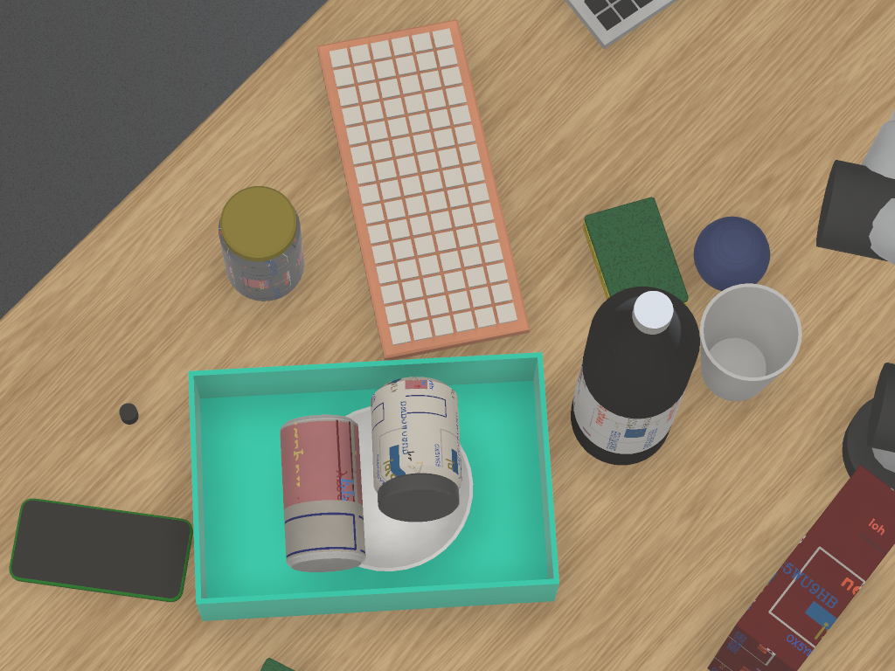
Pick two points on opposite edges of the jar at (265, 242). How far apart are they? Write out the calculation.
Actual size ≈ 6.8 cm
Endpoints: (222, 251), (301, 235)
Size in pixels = √((301 − 222)² + (251 − 235)²) = 81 px
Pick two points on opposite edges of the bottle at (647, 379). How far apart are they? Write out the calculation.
Actual size ≈ 8.5 cm
Endpoints: (582, 361), (684, 390)
Size in pixels = √((684 − 582)² + (390 − 361)²) = 106 px
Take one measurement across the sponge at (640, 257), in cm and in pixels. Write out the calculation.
Actual size ≈ 6.8 cm
Endpoints: (598, 272), (670, 248)
Size in pixels = √((670 − 598)² + (272 − 248)²) = 76 px
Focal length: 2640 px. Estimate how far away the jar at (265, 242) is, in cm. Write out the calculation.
Depth = focal length × actual size / size in pixels = 2640 × 6.8 / 81 = 221.6 cm
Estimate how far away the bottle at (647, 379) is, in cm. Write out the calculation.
Depth = focal length × actual size / size in pixels = 2640 × 8.5 / 106 = 211.7 cm
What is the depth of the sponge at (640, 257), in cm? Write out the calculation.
Depth = focal length × actual size / size in pixels = 2640 × 6.8 / 76 = 236.2 cm
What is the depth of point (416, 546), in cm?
224.8
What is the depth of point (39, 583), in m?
2.241
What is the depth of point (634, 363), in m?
2.042
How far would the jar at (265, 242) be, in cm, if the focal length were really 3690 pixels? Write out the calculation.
Depth = focal length × actual size / size in pixels = 3690 × 6.8 / 81 = 309.8 cm
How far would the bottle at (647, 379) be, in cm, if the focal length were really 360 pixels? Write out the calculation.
Depth = focal length × actual size / size in pixels = 360 × 8.5 / 106 = 28.9 cm
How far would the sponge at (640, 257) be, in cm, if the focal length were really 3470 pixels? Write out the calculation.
Depth = focal length × actual size / size in pixels = 3470 × 6.8 / 76 = 310.5 cm
